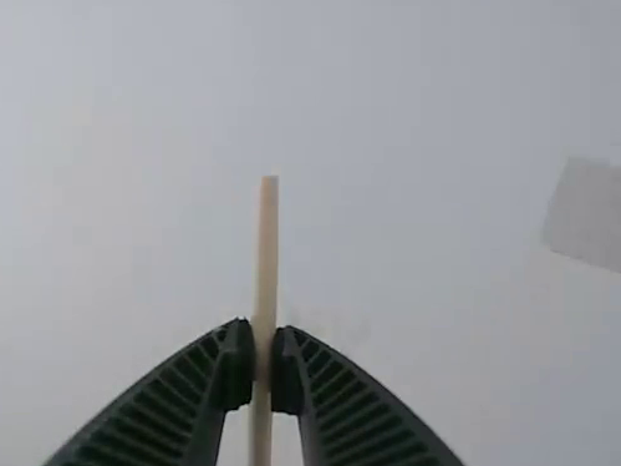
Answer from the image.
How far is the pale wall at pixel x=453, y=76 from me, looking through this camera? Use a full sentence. The scene depth at the pale wall at pixel x=453, y=76 is 335 mm.
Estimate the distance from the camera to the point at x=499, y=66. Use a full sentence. The distance from the camera to the point at x=499, y=66 comes out to 329 mm.
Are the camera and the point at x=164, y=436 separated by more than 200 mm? No.
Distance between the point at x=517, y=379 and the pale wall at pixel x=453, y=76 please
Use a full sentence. Measured in 3D, the distance from the point at x=517, y=379 to the pale wall at pixel x=453, y=76 is 177 mm.
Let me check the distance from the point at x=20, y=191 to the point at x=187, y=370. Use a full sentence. The segment joining the point at x=20, y=191 and the point at x=187, y=370 has a length of 348 mm.
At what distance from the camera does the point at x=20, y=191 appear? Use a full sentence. Relative to the camera, the point at x=20, y=191 sits at a depth of 395 mm.
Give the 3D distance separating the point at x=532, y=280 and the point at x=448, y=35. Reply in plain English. Straight-line distance, the point at x=532, y=280 to the point at x=448, y=35: 152 mm.
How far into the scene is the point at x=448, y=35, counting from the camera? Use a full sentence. Along the camera's viewing axis, the point at x=448, y=35 is 338 mm out.
